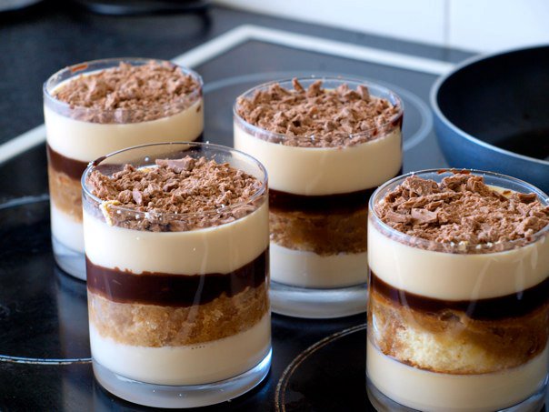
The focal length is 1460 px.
Measured from the camera, the closer of the dessert glass rim at x=178, y=215 and the black frying pan is the dessert glass rim.
Measured point to point, the black frying pan at x=496, y=115 and the dessert glass rim at x=178, y=215 are 320mm apart.
The camera is separated from the glass tumbler at x=178, y=290 by 622mm.
Of the white cream layer at x=178, y=246 and pixel x=60, y=244, the more distant from the viewpoint is pixel x=60, y=244.
The distance between the camera and pixel x=102, y=309 comes out to 642mm.
In camera coordinates, pixel x=73, y=32 has a depth of 1089mm.
